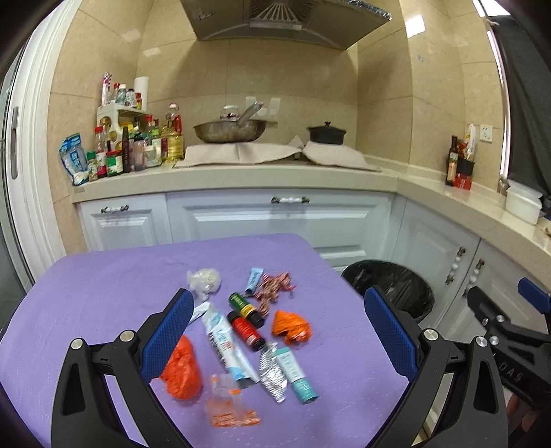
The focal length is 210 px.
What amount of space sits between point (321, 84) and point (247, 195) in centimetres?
89.8

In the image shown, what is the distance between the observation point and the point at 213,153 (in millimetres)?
706

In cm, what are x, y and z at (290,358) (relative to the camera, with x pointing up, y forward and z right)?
(-16.3, 23.8, 1.5)

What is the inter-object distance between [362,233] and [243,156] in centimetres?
51.9

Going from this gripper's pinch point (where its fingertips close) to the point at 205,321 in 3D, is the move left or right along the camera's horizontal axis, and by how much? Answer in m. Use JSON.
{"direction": "left", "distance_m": 0.108}

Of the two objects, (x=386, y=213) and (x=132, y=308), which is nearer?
(x=132, y=308)

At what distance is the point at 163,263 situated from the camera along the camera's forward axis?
0.426 metres

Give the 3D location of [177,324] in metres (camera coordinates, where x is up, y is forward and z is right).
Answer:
(-0.046, 0.089, -0.050)

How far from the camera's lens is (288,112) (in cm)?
104.7

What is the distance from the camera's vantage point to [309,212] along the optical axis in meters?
0.695

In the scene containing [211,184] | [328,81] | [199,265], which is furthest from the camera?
[328,81]

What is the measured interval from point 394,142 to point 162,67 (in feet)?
4.312

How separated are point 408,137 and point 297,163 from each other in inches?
21.00

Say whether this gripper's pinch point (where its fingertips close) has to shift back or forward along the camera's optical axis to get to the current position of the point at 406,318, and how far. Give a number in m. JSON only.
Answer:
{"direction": "back", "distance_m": 0.053}

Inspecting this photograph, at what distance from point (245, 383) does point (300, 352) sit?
0.282ft

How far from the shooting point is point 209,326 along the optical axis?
0.263 metres

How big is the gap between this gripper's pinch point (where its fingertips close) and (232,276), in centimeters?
29.1

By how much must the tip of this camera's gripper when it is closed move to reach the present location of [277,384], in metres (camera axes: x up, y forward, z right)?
(-0.141, 0.067, -0.001)

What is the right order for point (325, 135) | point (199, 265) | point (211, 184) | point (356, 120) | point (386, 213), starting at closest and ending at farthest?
point (199, 265) < point (211, 184) < point (386, 213) < point (325, 135) < point (356, 120)

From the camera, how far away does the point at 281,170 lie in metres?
0.602

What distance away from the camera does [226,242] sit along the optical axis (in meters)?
0.531

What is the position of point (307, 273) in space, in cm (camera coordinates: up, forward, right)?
(-8.6, 42.1, 5.8)

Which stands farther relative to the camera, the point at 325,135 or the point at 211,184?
the point at 325,135

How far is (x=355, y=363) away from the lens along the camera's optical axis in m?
0.228

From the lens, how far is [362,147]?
1.094 metres

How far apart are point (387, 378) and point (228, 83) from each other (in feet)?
4.266

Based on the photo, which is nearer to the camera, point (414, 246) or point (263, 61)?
point (414, 246)
